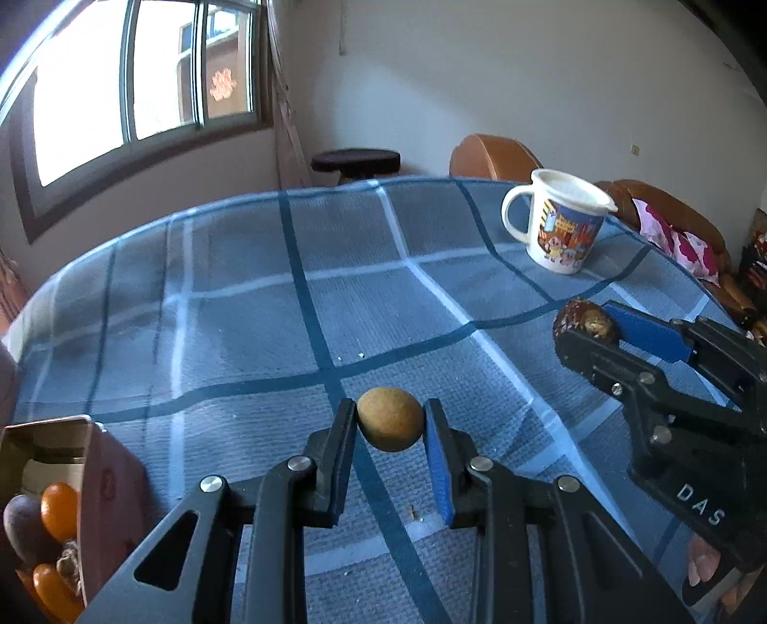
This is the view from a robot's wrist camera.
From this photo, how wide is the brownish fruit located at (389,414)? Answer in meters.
0.025 meters

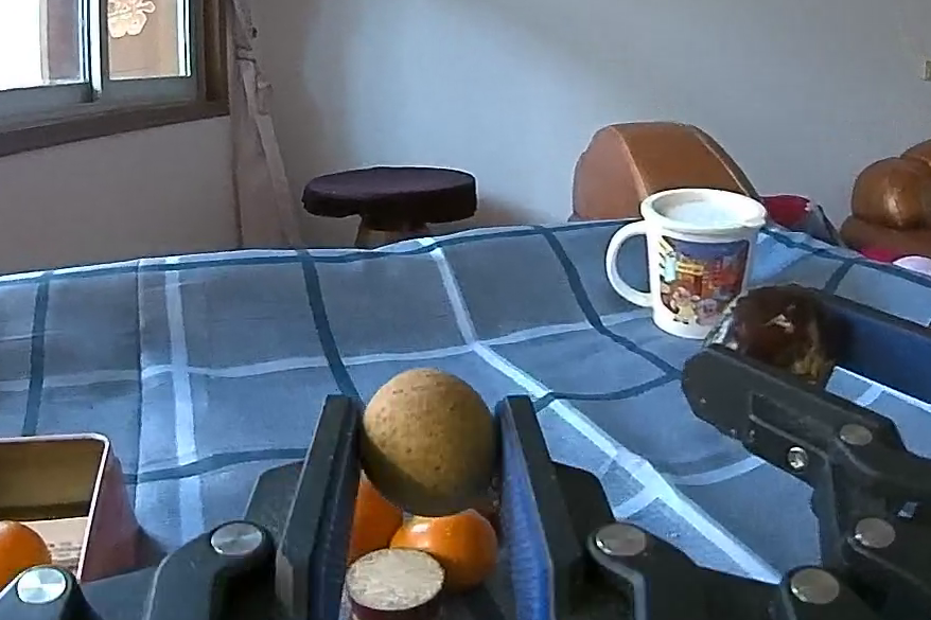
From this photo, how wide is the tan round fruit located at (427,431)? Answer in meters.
0.023 meters

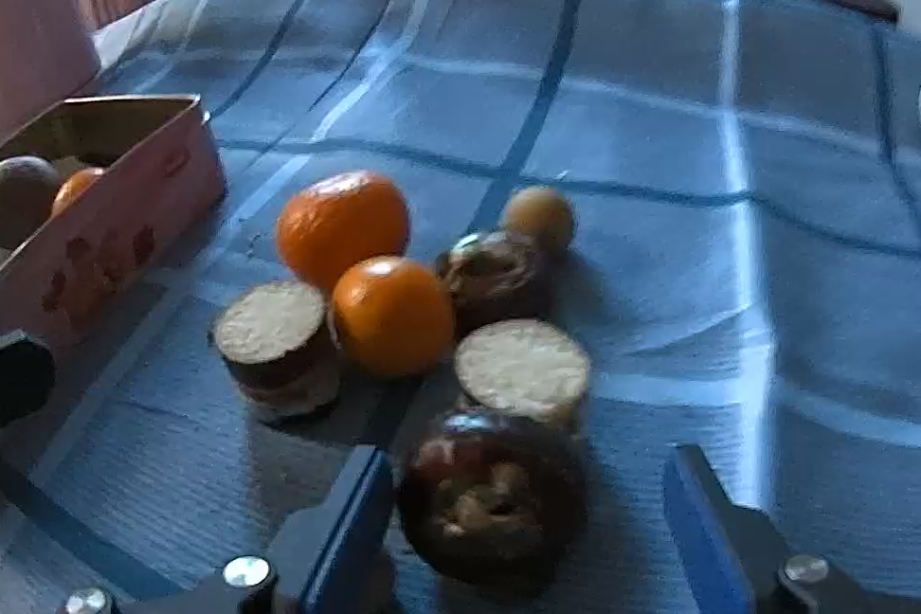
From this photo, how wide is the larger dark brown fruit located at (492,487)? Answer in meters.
0.039 meters

